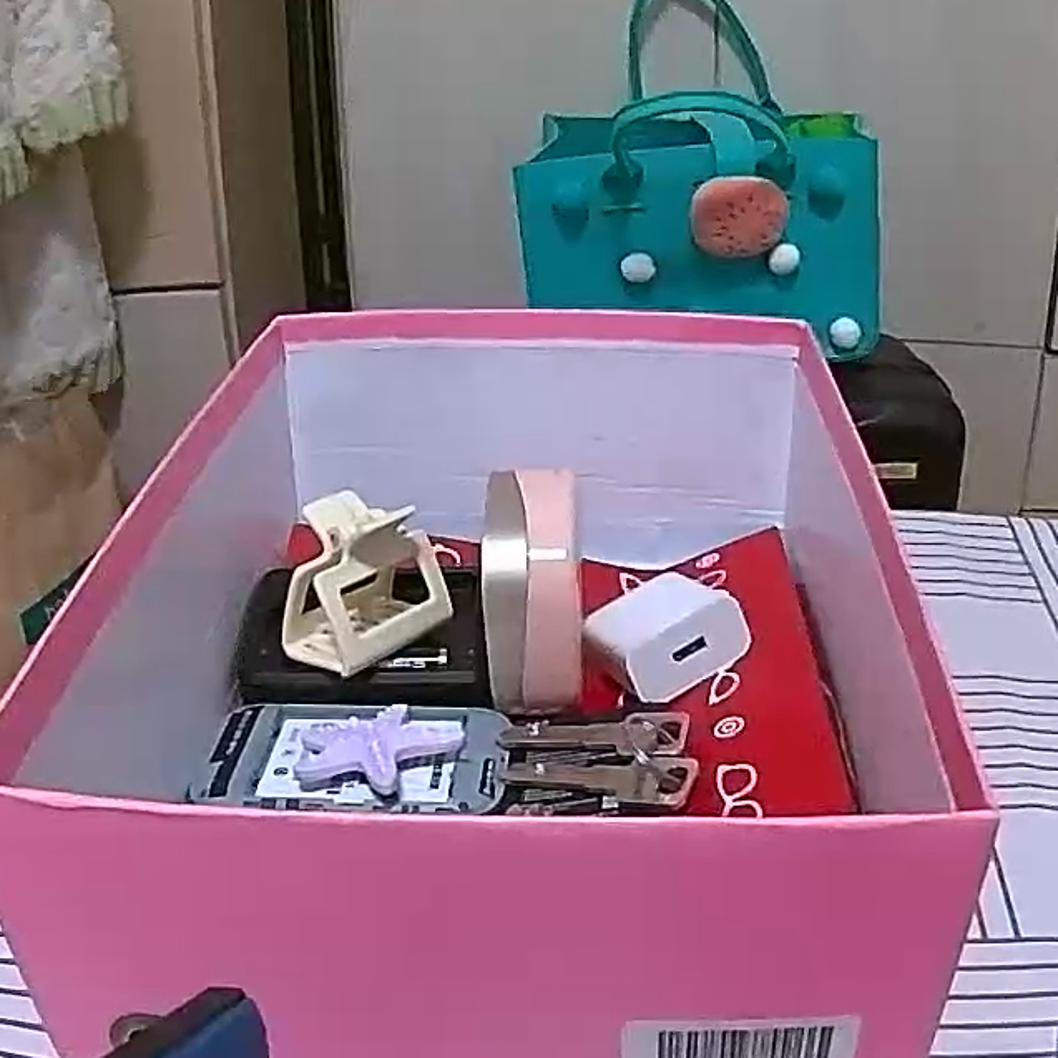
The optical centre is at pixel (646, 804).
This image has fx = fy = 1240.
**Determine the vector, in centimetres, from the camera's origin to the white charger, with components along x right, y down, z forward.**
[0.8, -2.4, 40.3]

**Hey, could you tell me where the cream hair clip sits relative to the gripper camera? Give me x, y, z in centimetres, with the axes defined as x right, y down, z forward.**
[-9.6, -4.4, 42.1]

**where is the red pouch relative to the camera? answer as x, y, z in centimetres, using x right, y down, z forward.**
[4.0, -0.9, 40.0]

